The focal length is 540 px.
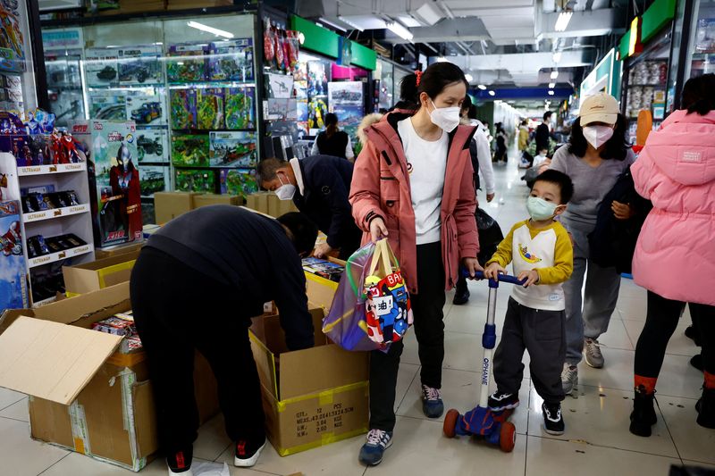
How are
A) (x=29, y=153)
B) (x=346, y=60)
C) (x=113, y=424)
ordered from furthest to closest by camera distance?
(x=346, y=60) > (x=29, y=153) > (x=113, y=424)

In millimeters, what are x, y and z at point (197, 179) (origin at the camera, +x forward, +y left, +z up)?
(6430, 1890, 688)

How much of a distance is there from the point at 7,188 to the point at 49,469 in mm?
1944

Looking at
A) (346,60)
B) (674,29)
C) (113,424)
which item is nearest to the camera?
(113,424)

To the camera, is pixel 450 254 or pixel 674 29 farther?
pixel 674 29

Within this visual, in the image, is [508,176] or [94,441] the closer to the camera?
[94,441]

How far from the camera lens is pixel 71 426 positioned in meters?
2.34

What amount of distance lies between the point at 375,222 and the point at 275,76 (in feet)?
14.4

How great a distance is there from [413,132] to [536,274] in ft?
2.53

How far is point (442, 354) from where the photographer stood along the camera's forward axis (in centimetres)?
263

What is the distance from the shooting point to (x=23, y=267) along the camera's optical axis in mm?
3426

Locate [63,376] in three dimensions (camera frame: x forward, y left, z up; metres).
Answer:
(1.98, 1.07, -0.51)

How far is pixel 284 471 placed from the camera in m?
2.22

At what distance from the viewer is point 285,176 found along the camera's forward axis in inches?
125

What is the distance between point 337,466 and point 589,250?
64.0 inches

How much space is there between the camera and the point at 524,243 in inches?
95.2

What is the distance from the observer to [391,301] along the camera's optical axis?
6.84ft

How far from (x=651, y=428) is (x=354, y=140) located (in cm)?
875

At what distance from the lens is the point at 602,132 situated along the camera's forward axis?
262 cm

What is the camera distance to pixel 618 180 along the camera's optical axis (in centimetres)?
266

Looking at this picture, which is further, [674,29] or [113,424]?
[674,29]

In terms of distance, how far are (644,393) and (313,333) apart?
1.55 m

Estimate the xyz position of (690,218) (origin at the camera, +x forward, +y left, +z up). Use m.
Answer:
(2.20, -1.35, 0.08)
